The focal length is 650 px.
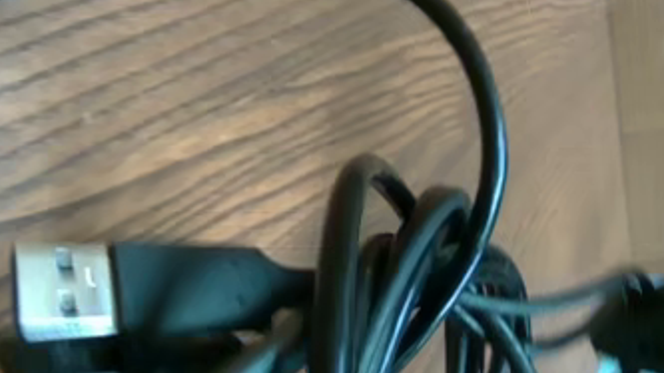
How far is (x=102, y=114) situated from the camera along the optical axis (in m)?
0.184

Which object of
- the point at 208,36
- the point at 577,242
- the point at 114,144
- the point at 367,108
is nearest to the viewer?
the point at 114,144

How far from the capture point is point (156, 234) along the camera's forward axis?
0.645 ft

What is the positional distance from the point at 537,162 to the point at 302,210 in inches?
13.30

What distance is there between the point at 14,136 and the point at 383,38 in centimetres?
20.5

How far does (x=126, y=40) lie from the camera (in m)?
0.193

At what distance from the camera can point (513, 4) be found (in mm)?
508

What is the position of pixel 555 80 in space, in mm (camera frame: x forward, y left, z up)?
(603, -205, 96)

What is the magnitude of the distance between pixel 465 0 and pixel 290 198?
0.232 m

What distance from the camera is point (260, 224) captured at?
237 millimetres

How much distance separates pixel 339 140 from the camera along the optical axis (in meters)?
0.288

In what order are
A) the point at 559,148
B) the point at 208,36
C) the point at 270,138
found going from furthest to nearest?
1. the point at 559,148
2. the point at 270,138
3. the point at 208,36

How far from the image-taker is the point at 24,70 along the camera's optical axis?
0.166 m

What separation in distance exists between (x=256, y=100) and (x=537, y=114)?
36.6 centimetres

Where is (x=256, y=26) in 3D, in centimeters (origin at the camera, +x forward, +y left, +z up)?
(24.5, 2.8, 5.8)

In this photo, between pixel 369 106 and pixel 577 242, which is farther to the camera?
pixel 577 242

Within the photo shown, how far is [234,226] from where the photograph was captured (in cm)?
22.6

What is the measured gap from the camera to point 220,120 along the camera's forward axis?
224mm

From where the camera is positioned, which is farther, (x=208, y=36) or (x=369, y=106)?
(x=369, y=106)

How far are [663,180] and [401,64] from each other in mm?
674

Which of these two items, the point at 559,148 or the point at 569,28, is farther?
the point at 569,28

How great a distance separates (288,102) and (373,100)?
0.226 ft

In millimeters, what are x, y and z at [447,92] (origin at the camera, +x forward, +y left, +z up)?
(391, -69, 55)
